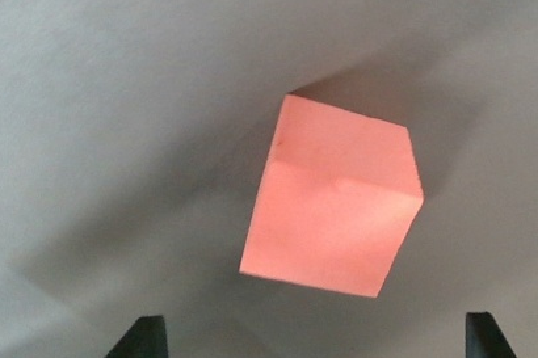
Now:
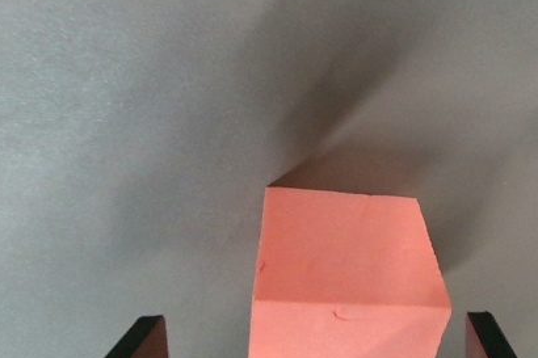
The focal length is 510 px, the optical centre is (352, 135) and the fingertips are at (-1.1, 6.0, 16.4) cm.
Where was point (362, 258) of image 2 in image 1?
[357, 153]
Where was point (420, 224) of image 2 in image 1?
[407, 144]
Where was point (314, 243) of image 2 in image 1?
[321, 136]
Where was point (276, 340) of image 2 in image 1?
[279, 199]
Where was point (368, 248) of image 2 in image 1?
[364, 148]
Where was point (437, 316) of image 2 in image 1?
[411, 203]
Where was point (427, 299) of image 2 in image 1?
[405, 188]
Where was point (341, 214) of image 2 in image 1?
[345, 124]
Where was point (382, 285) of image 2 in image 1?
[371, 172]
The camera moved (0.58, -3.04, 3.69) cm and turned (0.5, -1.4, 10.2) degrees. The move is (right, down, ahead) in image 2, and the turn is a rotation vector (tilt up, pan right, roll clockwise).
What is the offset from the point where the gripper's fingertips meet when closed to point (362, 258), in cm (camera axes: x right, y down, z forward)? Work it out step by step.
Same point in image 1: (357, 153)
Lens distortion: small
Corrected for the turn = (357, 153) rotated by (-0.5, 1.4, -10.2) degrees = (373, 155)
Disparity in y = 155 - 258 = -103 px
Pixels from centre = 155 - 135 = 20 px
Depth = (focal length · move down - pixels from centre · move ahead) / disparity = (510 · (-3.04) - 20 · 3.69) / (-103) = (-1550.4 - 73.8) / (-103) = -1624.2 / (-103) = 15.8 cm
Right of the camera = (x - centre x) · depth / focal length = (362 - 352) · 15.8 / 510 = 0.3 cm
Down from the camera = (y - centre y) · depth / focal length = (258 - 135) · 15.8 / 510 = 3.8 cm
From the fingertips = (right, down, depth) - fingertips = (0.3, 3.8, 15.8) - (-1.1, 6.0, 16.4) = (1.4, -2.2, -0.6) cm
If I closed now, would that point be between the fingertips? no
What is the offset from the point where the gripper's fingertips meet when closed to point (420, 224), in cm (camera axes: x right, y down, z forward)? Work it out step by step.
Same point in image 1: (407, 144)
Lens distortion: small
Corrected for the turn = (407, 144) rotated by (-0.5, 1.4, -10.2) degrees = (421, 137)
Disparity in y = 137 - 224 = -87 px
Pixels from centre = 137 - 135 = 2 px
Depth = (focal length · move down - pixels from centre · move ahead) / disparity = (510 · (-3.04) - 2 · 3.69) / (-87) = (-1550.4 - 7.38) / (-87) = -1557.78 / (-87) = 17.9 cm
Right of the camera = (x - centre x) · depth / focal length = (420 - 352) · 17.9 / 510 = 2.4 cm
Down from the camera = (y - centre y) · depth / focal length = (224 - 135) · 17.9 / 510 = 3.1 cm
From the fingertips = (right, down, depth) - fingertips = (2.4, 3.1, 17.9) - (-1.1, 6.0, 16.4) = (3.5, -2.9, 1.5) cm
If I closed now, would that point be between the fingertips? no
